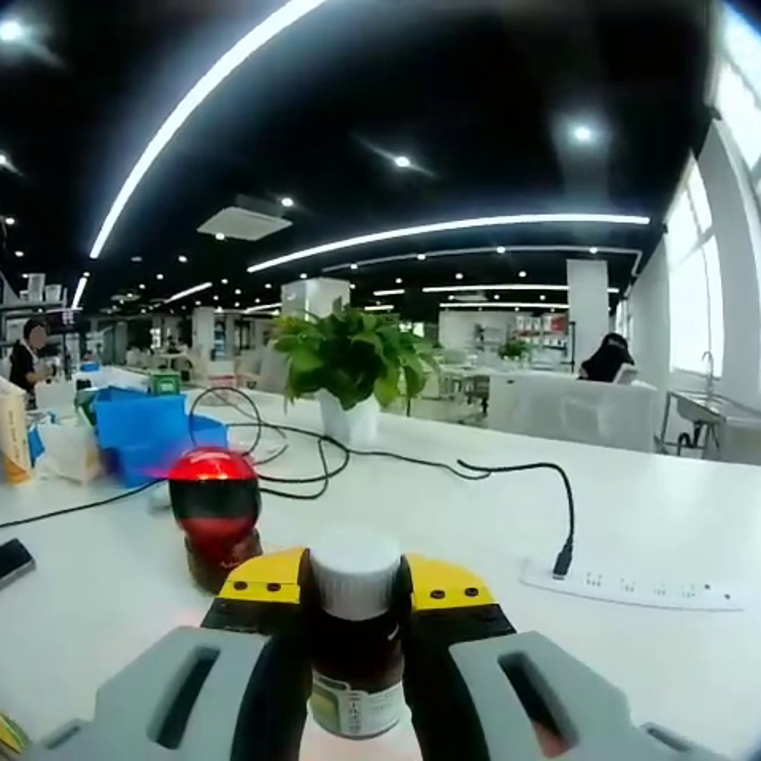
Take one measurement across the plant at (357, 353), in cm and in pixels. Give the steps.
Physical size ~ 28.4 cm
Edges: (290, 369), (420, 339)
Apparent size = sqrt((420 - 290)**2 + (369 - 339)**2) = 133 px
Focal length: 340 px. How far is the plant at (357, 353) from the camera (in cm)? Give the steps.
Depth = focal length * physical size / apparent size = 340 * 28.4 / 133 = 72.6 cm
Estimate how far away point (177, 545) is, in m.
0.323
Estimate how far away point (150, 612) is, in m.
0.209
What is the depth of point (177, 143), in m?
2.082
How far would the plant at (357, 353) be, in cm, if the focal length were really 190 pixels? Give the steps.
Depth = focal length * physical size / apparent size = 190 * 28.4 / 133 = 40.6 cm
